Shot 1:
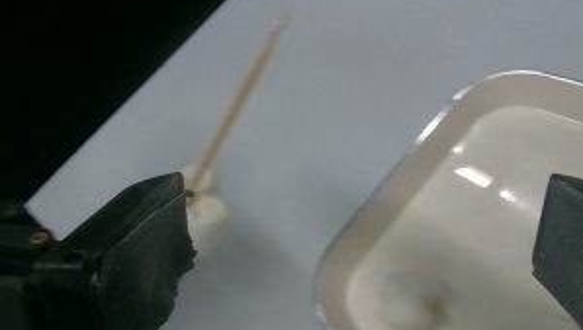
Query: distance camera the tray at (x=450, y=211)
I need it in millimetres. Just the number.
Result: 194
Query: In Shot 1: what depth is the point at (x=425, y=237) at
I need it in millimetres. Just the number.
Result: 194
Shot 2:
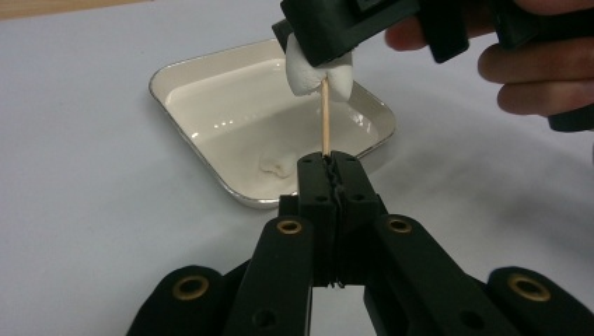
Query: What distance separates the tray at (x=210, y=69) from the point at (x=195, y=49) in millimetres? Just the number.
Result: 48
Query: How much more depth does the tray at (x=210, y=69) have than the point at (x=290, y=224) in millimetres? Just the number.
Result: 184
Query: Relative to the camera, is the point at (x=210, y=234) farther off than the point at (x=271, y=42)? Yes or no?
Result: no
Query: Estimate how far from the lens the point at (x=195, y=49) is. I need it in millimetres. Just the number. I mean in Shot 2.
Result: 289
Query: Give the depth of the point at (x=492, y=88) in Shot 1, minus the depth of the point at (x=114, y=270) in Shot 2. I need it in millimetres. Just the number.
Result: 48
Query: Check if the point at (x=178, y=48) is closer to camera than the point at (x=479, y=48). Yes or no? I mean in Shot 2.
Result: yes
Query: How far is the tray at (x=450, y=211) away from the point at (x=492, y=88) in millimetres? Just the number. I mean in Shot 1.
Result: 64
